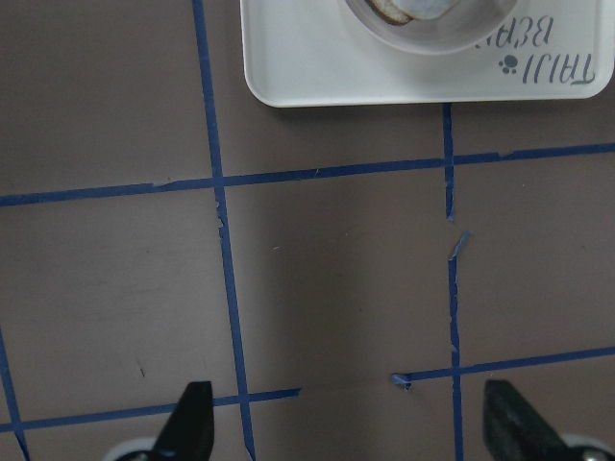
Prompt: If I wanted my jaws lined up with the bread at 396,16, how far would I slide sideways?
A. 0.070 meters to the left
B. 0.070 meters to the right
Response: B

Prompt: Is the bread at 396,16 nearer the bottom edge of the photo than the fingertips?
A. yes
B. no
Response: B

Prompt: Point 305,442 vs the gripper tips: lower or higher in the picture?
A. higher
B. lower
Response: B

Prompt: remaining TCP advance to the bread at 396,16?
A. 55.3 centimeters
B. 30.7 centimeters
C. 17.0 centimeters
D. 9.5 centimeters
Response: B

